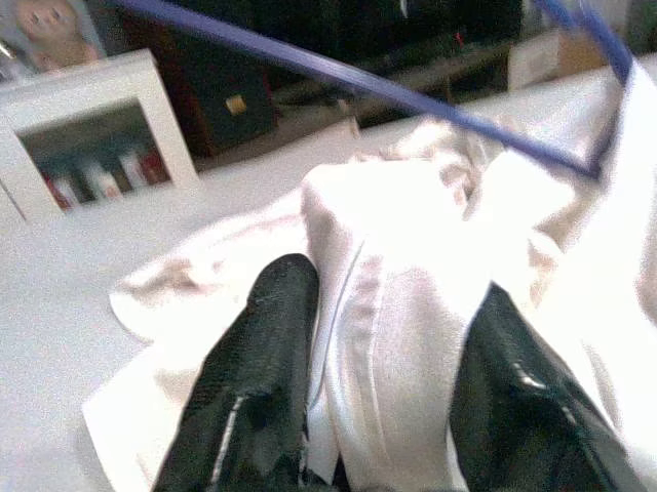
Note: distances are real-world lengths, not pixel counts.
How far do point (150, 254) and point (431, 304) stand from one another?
44.2cm

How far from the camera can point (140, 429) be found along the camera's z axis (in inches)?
8.77

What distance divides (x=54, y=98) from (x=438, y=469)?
3.234ft

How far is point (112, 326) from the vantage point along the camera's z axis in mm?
346

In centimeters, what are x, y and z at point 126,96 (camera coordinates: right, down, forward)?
(-43.4, -32.2, 87.0)

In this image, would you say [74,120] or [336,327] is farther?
[74,120]

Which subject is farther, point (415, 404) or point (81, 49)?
point (81, 49)

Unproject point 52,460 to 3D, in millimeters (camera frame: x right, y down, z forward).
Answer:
(-160, 121, 238)

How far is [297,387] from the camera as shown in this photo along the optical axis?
6.4 centimetres

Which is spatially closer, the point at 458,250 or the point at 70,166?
the point at 458,250

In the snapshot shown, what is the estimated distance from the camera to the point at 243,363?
0.061m

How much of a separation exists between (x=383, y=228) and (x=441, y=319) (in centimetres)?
2.3

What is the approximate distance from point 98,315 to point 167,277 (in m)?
0.070

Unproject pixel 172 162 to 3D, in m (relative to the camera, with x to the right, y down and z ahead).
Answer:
(-0.368, -0.200, 0.957)

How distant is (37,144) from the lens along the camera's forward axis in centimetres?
82.1

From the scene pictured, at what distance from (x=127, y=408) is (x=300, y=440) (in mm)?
216

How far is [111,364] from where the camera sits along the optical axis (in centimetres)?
30.2

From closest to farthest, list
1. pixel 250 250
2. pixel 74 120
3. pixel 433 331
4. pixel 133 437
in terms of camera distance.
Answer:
pixel 433 331 < pixel 133 437 < pixel 250 250 < pixel 74 120

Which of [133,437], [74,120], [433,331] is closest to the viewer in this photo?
[433,331]

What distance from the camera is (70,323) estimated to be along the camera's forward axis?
0.363 metres

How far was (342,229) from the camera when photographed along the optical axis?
3.38 inches

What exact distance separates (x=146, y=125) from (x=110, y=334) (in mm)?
721

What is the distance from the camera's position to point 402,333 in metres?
0.070
